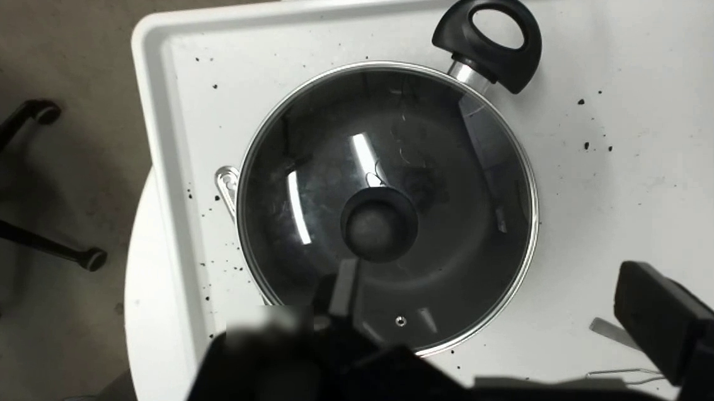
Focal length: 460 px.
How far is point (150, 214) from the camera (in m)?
0.52
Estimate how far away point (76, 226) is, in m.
1.32
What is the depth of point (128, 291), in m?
0.54
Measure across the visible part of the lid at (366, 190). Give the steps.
Physical size ≈ 25.5 cm
Endpoints: (250, 147), (530, 252)
Size in pixels = √((530 − 250)² + (252 − 147)²) = 299 px
